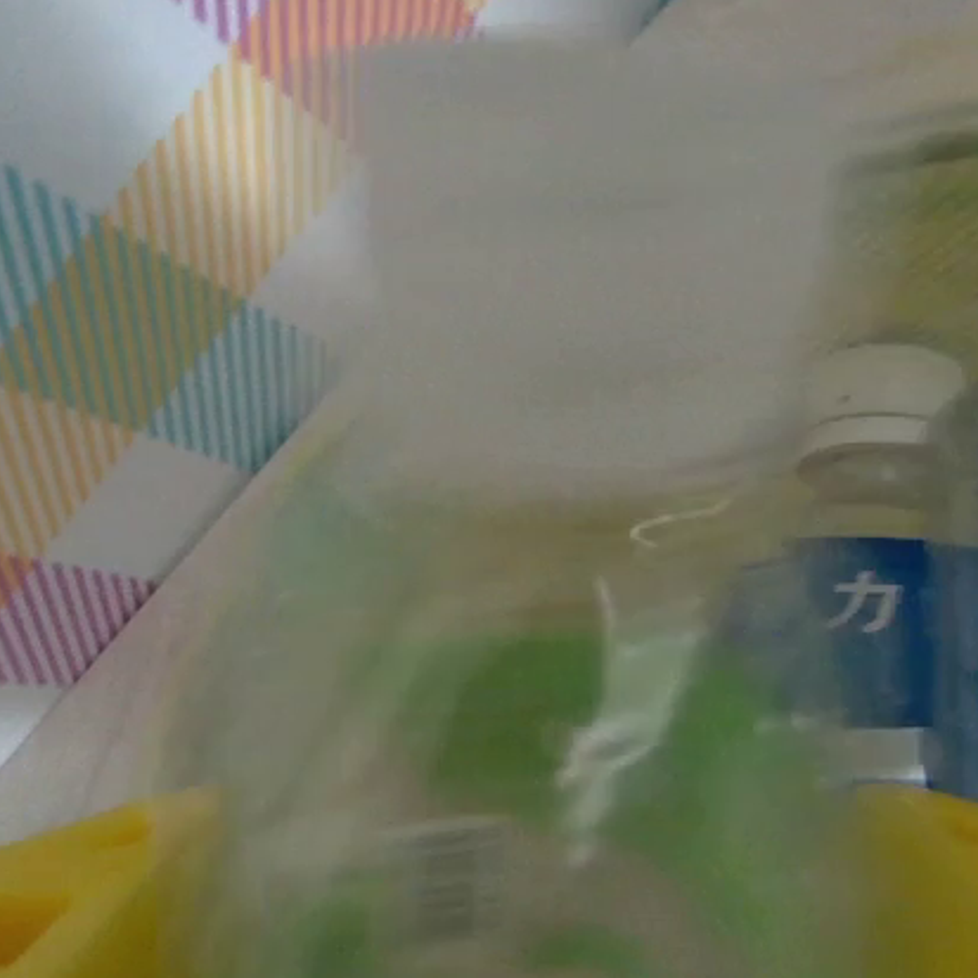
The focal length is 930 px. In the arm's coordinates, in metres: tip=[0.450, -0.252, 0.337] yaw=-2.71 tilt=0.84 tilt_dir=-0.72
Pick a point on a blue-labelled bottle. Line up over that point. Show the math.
Blue-labelled bottle: pixel (874, 623)
Spot straight below the gripper: (865, 780)
Gap right in the picture ~ 0.028 m
Gap up in the picture ~ 0.028 m
Picture right, in the arm's axes = (cos(yaw), sin(yaw)) = (cos(-2.71), sin(-2.71)) = (-0.908, -0.418)
Picture up, in the arm's axes = (-sin(yaw), cos(yaw)) = (0.418, -0.908)
Move = gap right * picture right + gap up * picture up = 0.028 * (-0.908, -0.418) + 0.028 * (0.418, -0.908) = (-0.014, -0.037) m
Goal = tip + move = (0.450, -0.252) + (-0.014, -0.037) = (0.436, -0.289) m
Length of the move = sqrt((-0.014)**2 + (-0.037)**2) = 0.040 m
Already lined up (within 0.02 m)? 0.040 >= 0.02, so no
